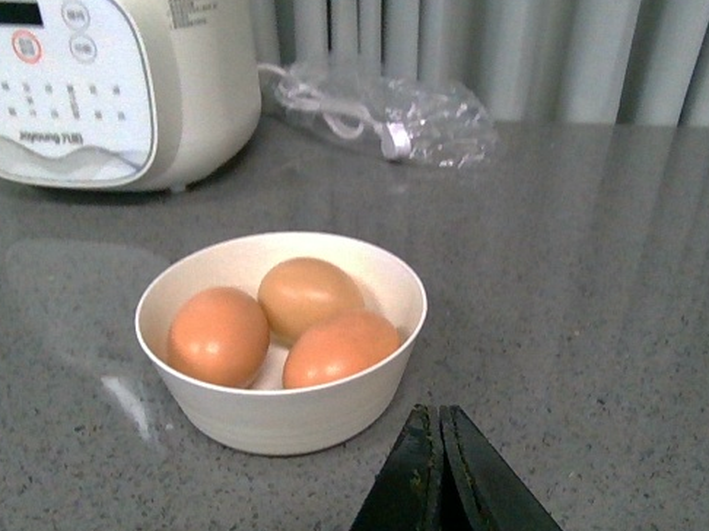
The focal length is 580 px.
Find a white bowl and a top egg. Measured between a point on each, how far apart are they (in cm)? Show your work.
White bowl: pixel (263, 419), depth ~ 20.4 cm
Top egg: pixel (305, 291), depth ~ 25.8 cm
Difference in the image plane ~ 4.6 cm
Depth difference = 25.8 - 20.4 = 5.4 cm
Straight-line distance = sqrt(difference in the image plane**2 + depth difference**2) = sqrt(4.6**2 + 5.4**2) = 7.1 cm
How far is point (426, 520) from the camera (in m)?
0.071
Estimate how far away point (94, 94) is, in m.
0.373
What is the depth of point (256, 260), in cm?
28.4
